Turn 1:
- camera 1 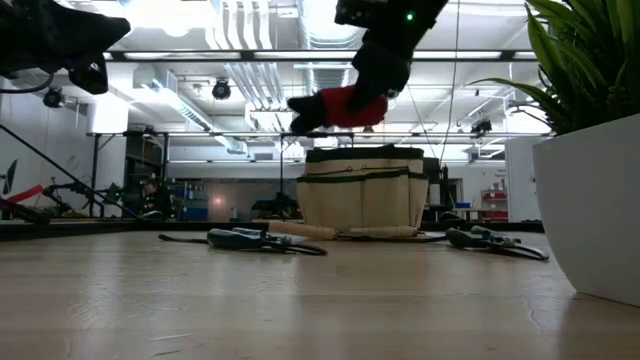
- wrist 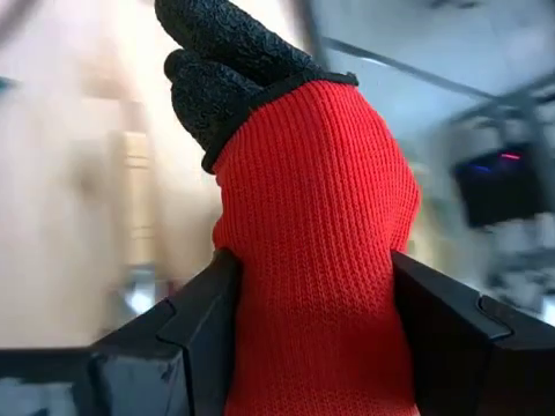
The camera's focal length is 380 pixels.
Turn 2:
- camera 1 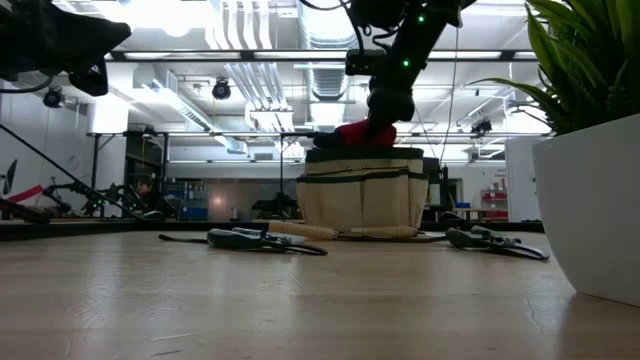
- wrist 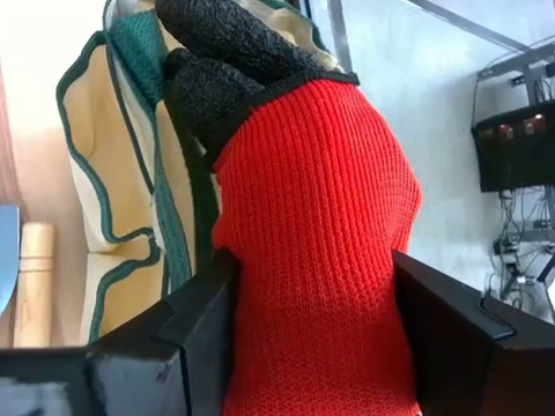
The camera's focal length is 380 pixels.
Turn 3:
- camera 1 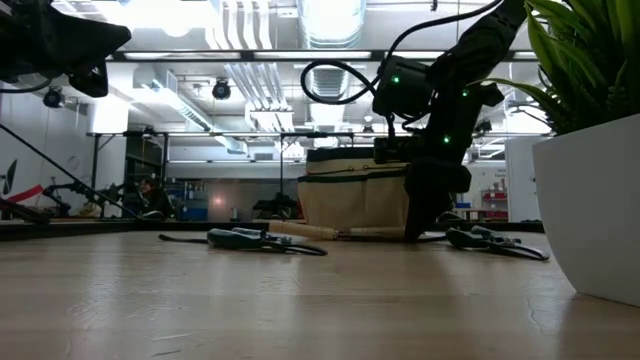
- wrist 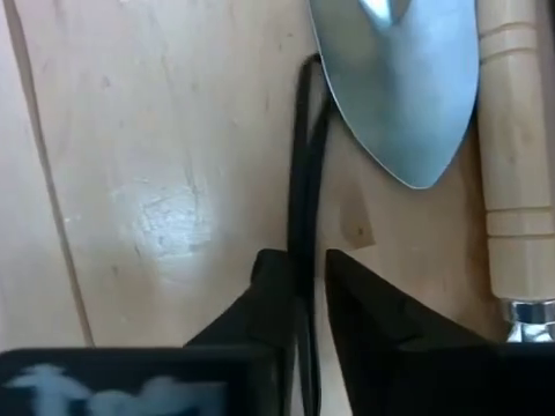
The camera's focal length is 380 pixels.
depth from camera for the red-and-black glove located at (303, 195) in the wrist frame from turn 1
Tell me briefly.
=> About 0.09m from the camera.
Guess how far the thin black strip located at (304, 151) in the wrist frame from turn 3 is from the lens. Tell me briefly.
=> Roughly 0.11m.
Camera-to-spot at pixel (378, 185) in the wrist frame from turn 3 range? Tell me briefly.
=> Maybe 0.11m.
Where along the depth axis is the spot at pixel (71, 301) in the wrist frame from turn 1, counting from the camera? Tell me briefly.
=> Roughly 0.24m from the viewpoint.
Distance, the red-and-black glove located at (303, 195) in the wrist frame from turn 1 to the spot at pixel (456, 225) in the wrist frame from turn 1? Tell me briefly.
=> 2.96m
